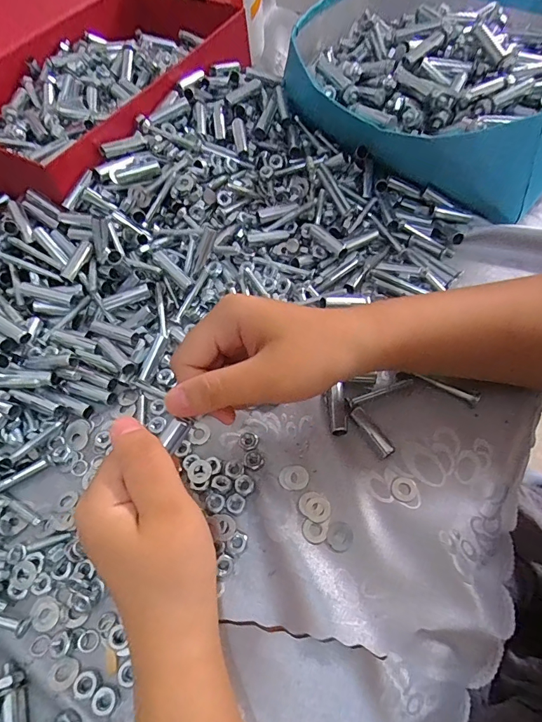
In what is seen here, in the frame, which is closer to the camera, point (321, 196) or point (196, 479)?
point (196, 479)

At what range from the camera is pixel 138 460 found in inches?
7.38

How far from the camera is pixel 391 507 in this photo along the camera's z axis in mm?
259

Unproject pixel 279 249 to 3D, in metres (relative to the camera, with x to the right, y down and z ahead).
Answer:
(0.009, -0.099, 0.374)

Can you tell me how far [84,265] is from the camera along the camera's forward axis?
0.367 metres

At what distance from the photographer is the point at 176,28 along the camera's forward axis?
0.518 meters

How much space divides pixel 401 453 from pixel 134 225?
296 mm

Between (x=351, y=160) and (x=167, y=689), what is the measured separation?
41.7cm

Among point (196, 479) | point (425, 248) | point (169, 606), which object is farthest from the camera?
point (425, 248)

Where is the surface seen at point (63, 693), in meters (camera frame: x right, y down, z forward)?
(-0.115, 0.186, 0.215)

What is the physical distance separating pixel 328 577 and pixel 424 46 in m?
0.449

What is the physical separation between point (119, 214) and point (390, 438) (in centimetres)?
29.7

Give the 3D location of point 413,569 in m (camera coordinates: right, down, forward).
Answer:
(0.089, 0.130, 0.240)

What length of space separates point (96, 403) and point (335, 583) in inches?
8.48

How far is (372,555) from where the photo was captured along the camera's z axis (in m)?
0.245

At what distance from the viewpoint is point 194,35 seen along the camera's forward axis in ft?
1.686

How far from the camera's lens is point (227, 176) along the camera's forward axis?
15.42 inches

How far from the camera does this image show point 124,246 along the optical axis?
0.374 m

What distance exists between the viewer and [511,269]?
0.360 m

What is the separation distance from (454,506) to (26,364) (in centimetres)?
32.6

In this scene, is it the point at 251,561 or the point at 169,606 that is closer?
the point at 169,606

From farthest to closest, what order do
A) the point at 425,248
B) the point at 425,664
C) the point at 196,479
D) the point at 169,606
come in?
the point at 425,248 > the point at 196,479 > the point at 425,664 > the point at 169,606

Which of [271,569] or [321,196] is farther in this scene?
[321,196]
